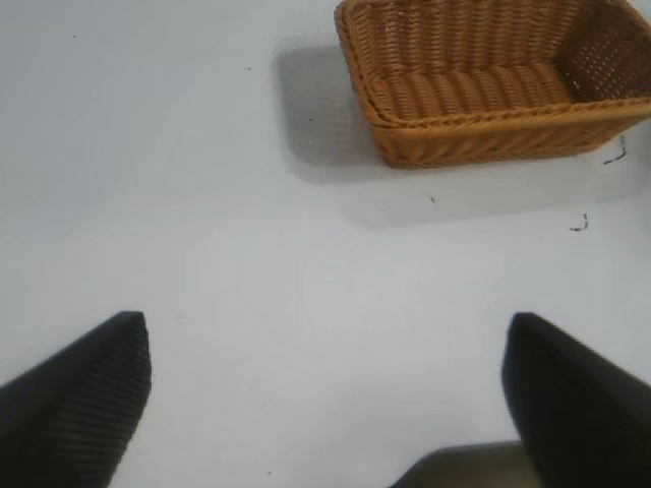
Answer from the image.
[request] 0.3 metres: is the spot at pixel (52, 71) farther than that from the camera?
[reply] Yes.
[request] What's the distance to the spot at pixel (511, 258) from the camera position? (Unit: m) Reply in plain English.
[reply] About 0.391 metres from the camera.
[request] Guess how far the spot at pixel (352, 118) is from the lens. (Unit: m) Reply in plain English.
[reply] It's roughly 0.476 metres from the lens.
[request] What's the camera depth reading for the spot at pixel (204, 162)? (Unit: m) Reply in plain English.
[reply] Roughly 0.441 metres.
[request] What is the distance between the camera and the spot at pixel (579, 242)? (Unit: m) Reply in plain English.
[reply] It's roughly 0.402 metres from the lens.
